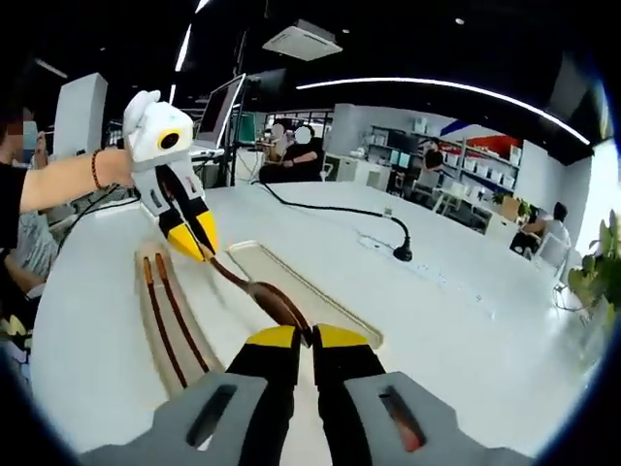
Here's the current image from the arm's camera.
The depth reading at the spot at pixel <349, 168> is three hundred ten centimetres.
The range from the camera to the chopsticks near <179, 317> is sixteen centimetres.
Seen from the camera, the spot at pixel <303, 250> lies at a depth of thirty-two centimetres.
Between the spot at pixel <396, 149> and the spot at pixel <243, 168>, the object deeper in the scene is the spot at pixel <396, 149>.
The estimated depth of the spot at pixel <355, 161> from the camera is three hundred two centimetres.
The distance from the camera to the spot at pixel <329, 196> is sixty-seven centimetres.
